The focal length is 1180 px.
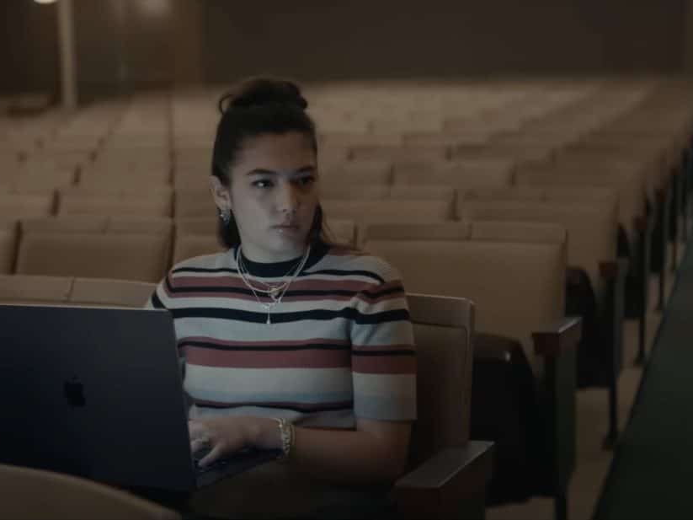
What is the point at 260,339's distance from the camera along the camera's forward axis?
1.82 m

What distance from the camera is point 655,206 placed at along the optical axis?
17.0 feet

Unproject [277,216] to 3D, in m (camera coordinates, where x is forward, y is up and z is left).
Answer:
(1.82, 0.07, 0.11)

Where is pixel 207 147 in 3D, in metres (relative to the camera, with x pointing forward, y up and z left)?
(6.50, 0.62, 0.77)

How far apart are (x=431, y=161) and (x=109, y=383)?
4.24 m

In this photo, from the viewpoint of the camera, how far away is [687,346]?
15.5 ft

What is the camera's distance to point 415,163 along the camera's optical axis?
558cm

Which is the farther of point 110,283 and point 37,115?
point 37,115

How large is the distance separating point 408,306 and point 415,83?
17.5 metres

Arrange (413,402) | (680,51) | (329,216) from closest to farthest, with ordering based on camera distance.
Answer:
(413,402)
(329,216)
(680,51)

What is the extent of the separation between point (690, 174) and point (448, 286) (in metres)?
5.82

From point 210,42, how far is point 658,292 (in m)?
15.2

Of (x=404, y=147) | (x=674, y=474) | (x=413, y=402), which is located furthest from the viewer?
(x=404, y=147)

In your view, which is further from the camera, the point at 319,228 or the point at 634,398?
the point at 634,398

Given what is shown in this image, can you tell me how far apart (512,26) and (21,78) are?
851 centimetres

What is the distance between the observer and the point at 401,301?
1789 mm

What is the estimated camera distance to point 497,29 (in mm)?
18849

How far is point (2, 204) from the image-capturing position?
443cm

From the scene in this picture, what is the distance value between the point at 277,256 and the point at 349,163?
12.4 ft

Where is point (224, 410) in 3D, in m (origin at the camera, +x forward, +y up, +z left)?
(1.85, -0.24, 0.19)

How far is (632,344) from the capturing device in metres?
4.87

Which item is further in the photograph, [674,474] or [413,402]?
[674,474]

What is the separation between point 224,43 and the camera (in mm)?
19890
